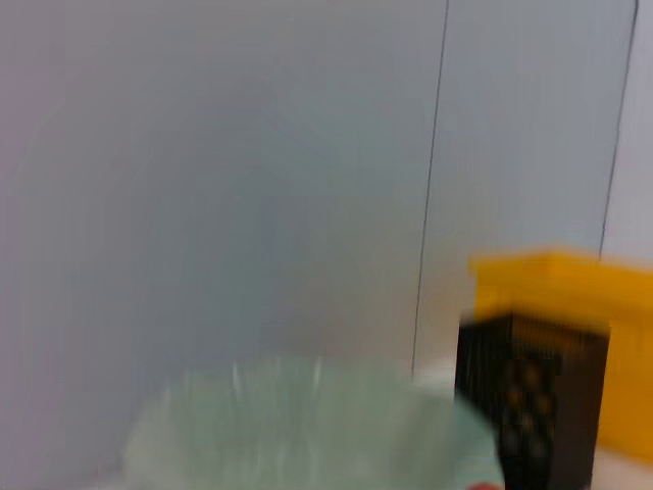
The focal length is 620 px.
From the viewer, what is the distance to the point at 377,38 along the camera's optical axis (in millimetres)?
521

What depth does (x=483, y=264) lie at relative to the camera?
55.8 cm

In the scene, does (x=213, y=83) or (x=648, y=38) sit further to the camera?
(x=648, y=38)

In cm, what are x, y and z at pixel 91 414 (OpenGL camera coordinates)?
(-15.1, -11.1, -41.6)

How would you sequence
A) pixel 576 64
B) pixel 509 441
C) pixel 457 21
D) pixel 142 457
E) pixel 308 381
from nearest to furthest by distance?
pixel 142 457
pixel 509 441
pixel 308 381
pixel 457 21
pixel 576 64

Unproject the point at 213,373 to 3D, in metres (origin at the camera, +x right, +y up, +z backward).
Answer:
(-0.080, -0.095, -0.473)

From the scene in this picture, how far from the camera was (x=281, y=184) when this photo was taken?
1.588 feet

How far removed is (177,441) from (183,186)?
6.62 inches

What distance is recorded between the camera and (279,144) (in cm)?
47.6

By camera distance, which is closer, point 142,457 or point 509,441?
point 142,457

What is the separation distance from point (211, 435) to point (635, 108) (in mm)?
720

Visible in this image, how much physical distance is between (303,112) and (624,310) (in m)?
0.285

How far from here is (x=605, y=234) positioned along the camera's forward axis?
34.56 inches

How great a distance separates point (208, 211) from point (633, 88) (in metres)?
0.661

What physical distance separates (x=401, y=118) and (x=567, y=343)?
242mm

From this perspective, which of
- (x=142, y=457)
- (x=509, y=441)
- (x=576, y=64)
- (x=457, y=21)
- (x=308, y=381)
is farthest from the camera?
(x=576, y=64)

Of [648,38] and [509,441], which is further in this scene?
[648,38]

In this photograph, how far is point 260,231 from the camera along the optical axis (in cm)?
47.9

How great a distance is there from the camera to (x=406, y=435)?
44.0cm

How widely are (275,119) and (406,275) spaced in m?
0.216

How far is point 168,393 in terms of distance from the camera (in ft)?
1.319

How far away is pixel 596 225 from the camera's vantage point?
866 mm

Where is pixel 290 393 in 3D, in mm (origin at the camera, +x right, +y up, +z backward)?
(-22, -108, -462)
